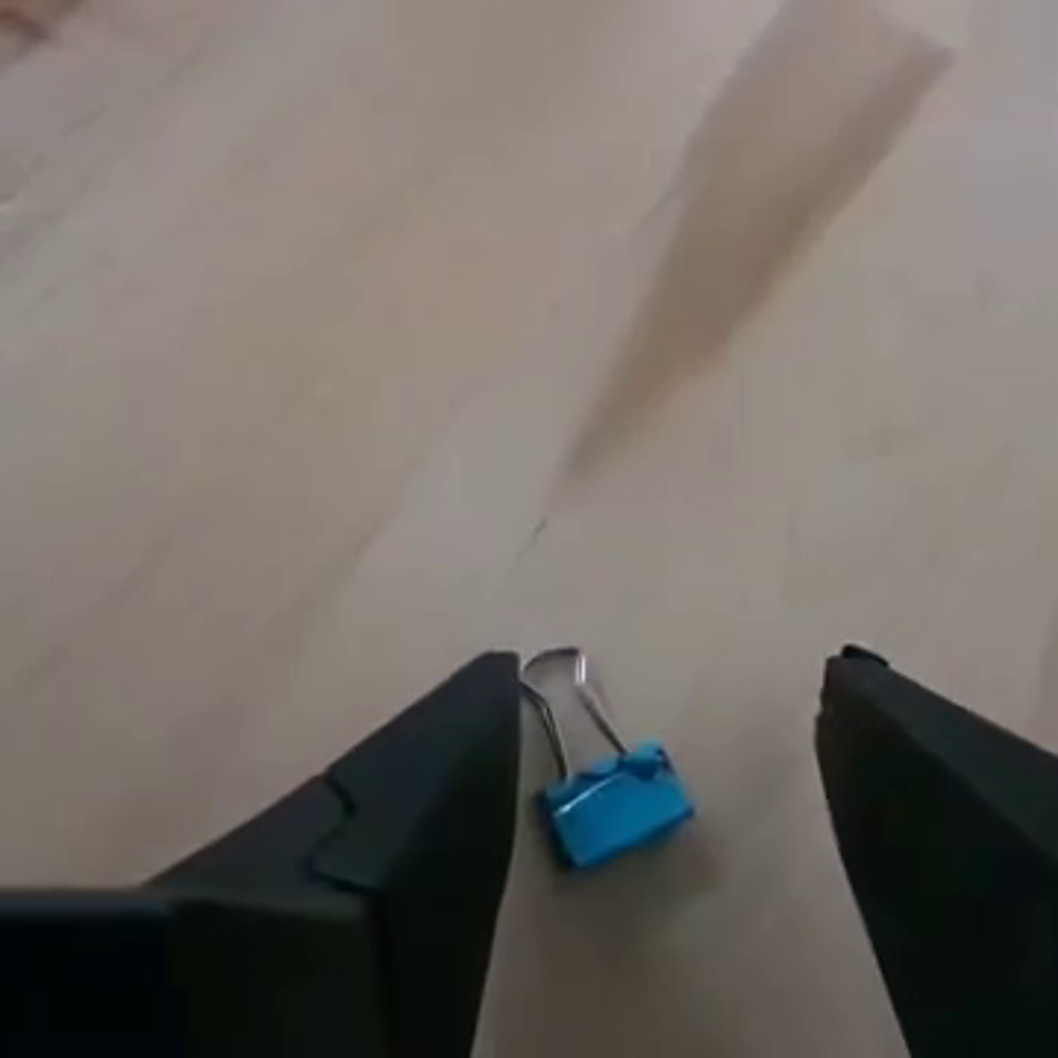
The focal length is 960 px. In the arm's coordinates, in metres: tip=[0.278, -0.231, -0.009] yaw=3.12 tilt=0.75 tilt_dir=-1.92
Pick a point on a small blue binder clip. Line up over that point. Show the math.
Small blue binder clip: pixel (612, 800)
Spot straight below the gripper: (658, 716)
Error right in the picture ≈ -0.007 m
Error up in the picture ≈ -0.010 m
Picture right, in the arm's axes = (cos(yaw), sin(yaw)) = (cos(3.12), sin(3.12)) = (-1.000, 0.022)
Picture up, in the arm's axes = (-sin(yaw), cos(yaw)) = (-0.022, -1.000)
Move = error right × picture right + error up × picture up = -0.007 × (-1.000, 0.022) + (-0.010) × (-0.022, -1.000) = (0.007, 0.010) m
Target = tip + move = (0.278, -0.231) + (0.007, 0.010) = (0.285, -0.221) m
Distance to move = √(0.007² + 0.010²) = 0.012 m
Lined up to begin with (within 0.02 m)? 0.012 < 0.02, so yes
